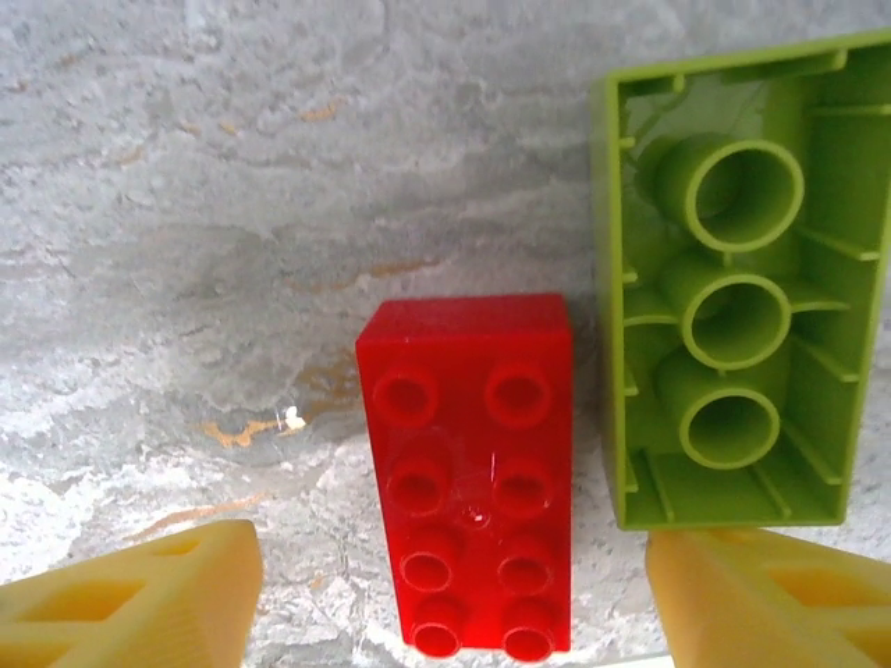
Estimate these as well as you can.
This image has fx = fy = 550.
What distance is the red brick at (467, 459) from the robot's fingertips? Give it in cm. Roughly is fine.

2 centimetres.

